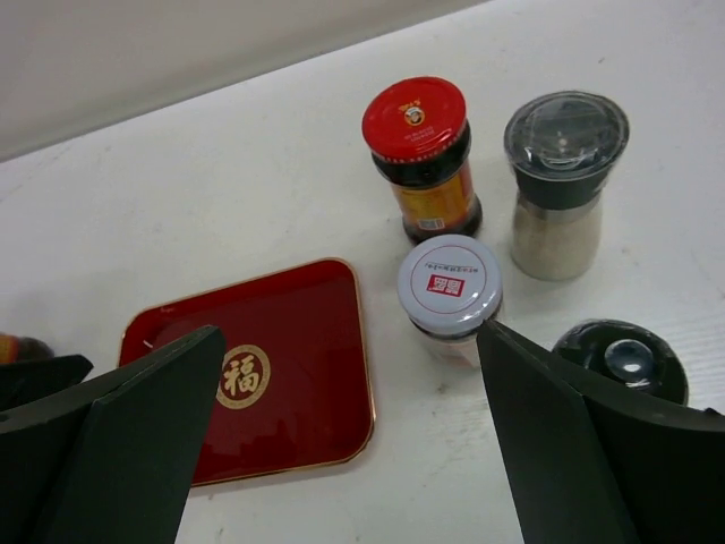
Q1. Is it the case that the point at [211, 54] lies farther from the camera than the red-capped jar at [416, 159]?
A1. Yes.

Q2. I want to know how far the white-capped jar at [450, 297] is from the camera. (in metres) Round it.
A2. 0.26 m.

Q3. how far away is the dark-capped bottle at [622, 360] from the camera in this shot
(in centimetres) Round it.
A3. 19 cm.

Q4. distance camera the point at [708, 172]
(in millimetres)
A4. 338 mm.

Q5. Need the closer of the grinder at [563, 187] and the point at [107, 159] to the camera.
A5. The grinder at [563, 187].

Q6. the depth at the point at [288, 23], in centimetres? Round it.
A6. 54 cm.

